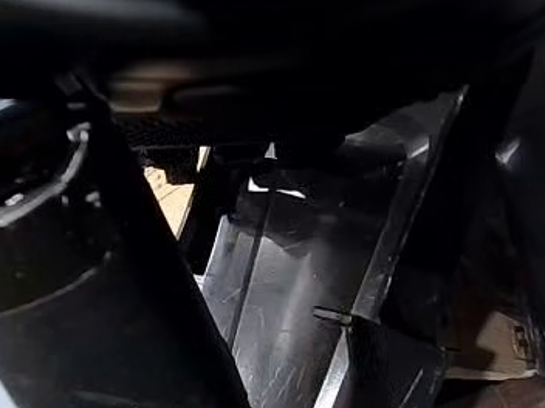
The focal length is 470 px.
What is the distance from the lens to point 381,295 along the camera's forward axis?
10.2 cm

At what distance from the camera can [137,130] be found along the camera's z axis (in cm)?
6.9

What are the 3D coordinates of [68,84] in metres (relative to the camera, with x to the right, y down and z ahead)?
(-0.024, -0.014, 0.054)

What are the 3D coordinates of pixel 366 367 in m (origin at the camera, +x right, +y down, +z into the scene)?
(0.019, 0.034, 0.100)

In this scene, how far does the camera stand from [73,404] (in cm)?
6.1

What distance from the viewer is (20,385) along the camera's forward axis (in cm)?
6.0

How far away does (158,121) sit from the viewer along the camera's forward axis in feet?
0.222

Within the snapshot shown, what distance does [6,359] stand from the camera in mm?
58

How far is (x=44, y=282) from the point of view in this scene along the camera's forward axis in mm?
55

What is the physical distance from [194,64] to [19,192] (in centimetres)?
2.7

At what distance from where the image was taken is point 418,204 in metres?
0.106

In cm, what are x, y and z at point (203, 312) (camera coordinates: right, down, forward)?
(-1.1, 1.7, 7.3)

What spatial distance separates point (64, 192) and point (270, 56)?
0.028 metres

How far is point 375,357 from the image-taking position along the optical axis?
0.331 feet
